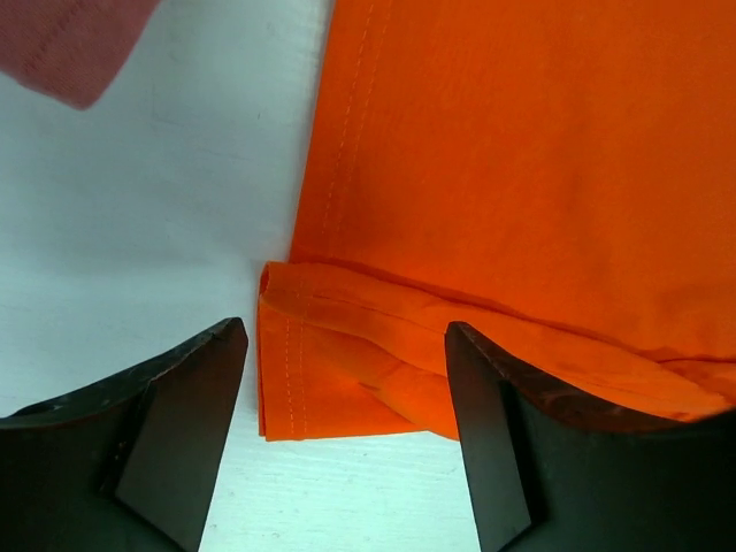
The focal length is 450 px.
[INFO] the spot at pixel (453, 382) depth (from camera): 13.8 centimetres
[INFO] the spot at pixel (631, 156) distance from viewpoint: 18.4 centimetres
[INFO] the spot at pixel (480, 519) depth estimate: 10.8 centimetres
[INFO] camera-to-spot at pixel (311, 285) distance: 17.2 centimetres
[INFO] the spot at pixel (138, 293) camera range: 17.5 centimetres
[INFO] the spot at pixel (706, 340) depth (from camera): 23.7 centimetres
